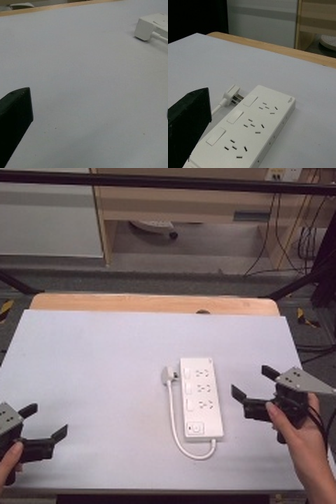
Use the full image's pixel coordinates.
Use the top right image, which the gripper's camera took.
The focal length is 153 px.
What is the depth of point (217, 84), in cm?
36.6
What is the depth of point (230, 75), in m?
0.395
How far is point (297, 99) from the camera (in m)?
0.314
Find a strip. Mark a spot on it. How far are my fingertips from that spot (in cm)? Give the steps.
Where the fingertips would meet: at (274, 92), depth ≈ 11.2 cm
Strip: at (250, 129), depth ≈ 23.1 cm
Ahead = object depth - fingertip depth = 23.1 - 11.2 = 11.9 cm
Right of the fingertips ≈ -2.8 cm
Down from the fingertips ≈ 6.2 cm
Total distance = √(ahead² + right² + down²) = √(11.9² + (-2.8)² + 6.2²) = 13.7 cm
